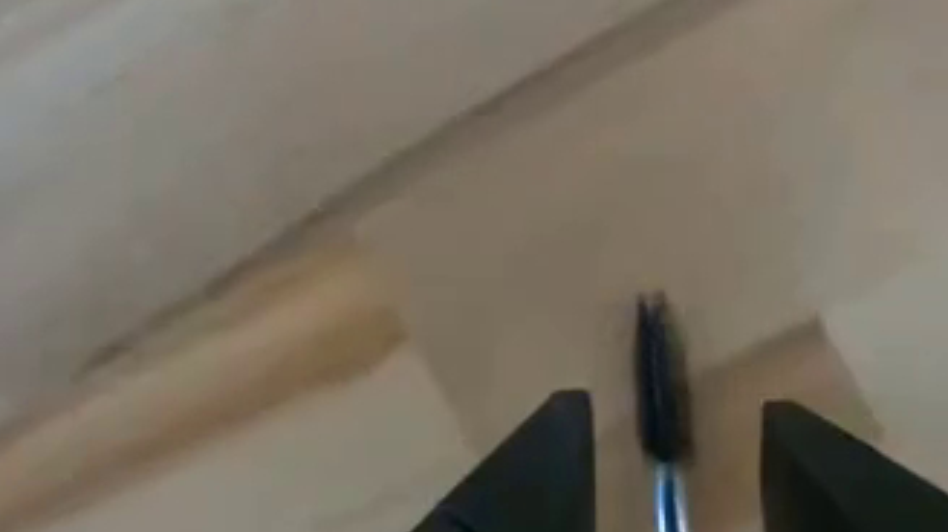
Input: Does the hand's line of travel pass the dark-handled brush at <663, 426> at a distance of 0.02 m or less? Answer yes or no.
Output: Yes.
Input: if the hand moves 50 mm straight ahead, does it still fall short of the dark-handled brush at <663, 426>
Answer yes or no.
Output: No.
